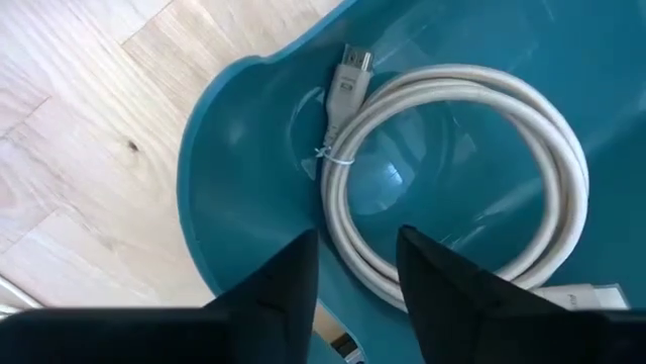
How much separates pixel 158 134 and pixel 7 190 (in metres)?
0.092

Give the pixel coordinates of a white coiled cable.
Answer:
(455, 131)

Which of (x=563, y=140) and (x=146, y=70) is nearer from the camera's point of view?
(x=563, y=140)

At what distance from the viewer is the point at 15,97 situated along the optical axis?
17.2 centimetres

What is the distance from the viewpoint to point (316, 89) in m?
0.180

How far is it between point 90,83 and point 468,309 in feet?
0.679

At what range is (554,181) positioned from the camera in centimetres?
15.4

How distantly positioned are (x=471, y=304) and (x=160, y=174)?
0.610 feet

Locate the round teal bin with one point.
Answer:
(232,152)

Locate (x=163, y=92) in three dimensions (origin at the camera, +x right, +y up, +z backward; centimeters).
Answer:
(-9.0, 5.1, -18.1)

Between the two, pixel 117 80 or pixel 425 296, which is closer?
pixel 425 296

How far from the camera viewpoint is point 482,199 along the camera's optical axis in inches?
8.67

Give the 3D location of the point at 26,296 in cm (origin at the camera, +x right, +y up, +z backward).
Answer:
(-18.9, -7.1, -20.6)

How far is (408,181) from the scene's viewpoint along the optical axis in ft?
0.694

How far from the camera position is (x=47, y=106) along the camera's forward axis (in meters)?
0.176

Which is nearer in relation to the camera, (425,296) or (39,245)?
(425,296)

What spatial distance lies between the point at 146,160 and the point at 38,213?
7.2cm

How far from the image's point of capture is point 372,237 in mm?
213

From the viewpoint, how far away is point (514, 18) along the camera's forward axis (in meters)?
0.194
